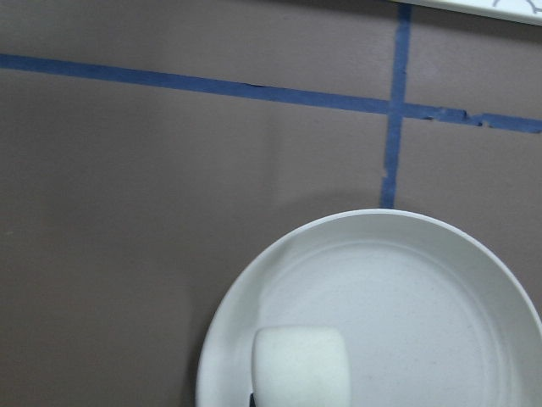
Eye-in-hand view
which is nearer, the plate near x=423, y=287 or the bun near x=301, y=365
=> The bun
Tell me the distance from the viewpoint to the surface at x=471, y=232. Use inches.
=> About 9.8 in
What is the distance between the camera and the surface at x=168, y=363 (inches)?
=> About 9.2 in
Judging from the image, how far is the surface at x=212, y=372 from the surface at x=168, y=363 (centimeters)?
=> About 3.3 cm
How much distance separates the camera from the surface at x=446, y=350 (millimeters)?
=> About 236 mm
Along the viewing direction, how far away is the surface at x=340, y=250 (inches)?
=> About 9.3 in
